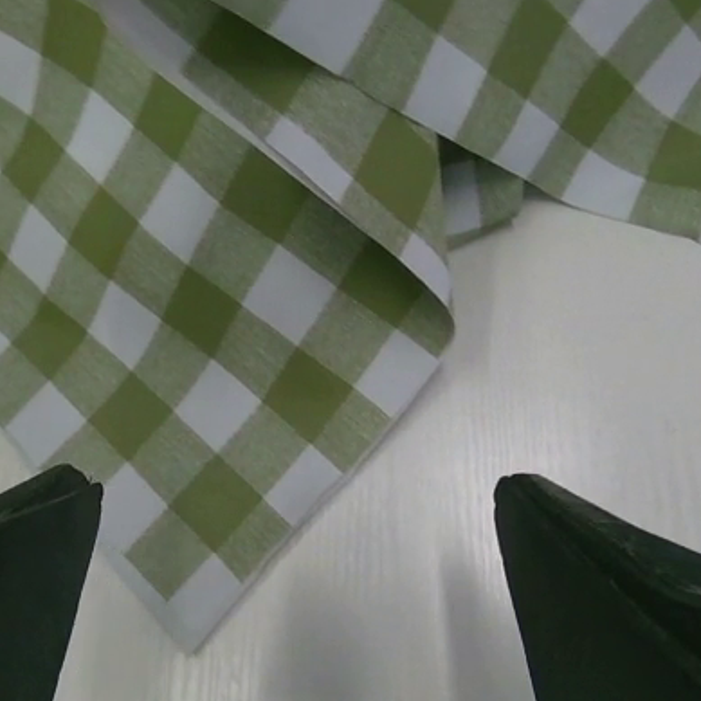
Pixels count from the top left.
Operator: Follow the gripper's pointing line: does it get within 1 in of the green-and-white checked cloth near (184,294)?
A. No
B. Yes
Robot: A
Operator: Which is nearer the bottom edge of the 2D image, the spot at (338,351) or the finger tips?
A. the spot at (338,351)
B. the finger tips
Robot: B
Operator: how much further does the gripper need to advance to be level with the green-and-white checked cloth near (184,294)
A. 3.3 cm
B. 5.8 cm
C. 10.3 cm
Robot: C
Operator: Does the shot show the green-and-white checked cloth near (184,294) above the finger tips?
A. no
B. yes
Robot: B
